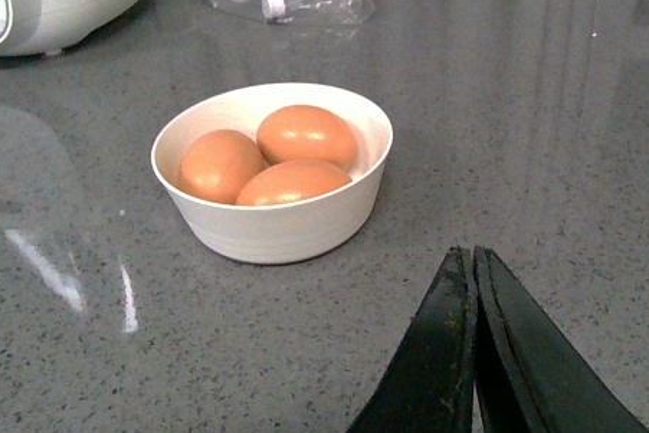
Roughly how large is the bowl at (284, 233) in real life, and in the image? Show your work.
Physical span ≈ 10.5 cm
Edge pixels: (156, 174), (382, 174)
Apparent span = 382 − 156 = 226 px
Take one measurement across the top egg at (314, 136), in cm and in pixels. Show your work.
Physical span ≈ 5.4 cm
Edge pixels: (258, 131), (355, 140)
Apparent span = √((355 − 258)² + (140 − 131)²) = 97 px
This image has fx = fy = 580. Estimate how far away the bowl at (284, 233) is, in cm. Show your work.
Distance = focal length × physical span / apparent span = 580 × 10.5 / 226 = 26.9 cm
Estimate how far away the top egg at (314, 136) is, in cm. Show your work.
Distance = focal length × physical span / apparent span = 580 × 5.4 / 97 = 32.3 cm
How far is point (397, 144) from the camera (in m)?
0.373
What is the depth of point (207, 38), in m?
0.528
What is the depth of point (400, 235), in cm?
29.6
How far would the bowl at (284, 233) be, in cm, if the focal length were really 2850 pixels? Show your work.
Distance = focal length × physical span / apparent span = 2850 × 10.5 / 226 = 132.4 cm
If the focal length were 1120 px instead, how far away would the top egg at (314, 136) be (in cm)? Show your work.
Distance = focal length × physical span / apparent span = 1120 × 5.4 / 97 = 62.4 cm
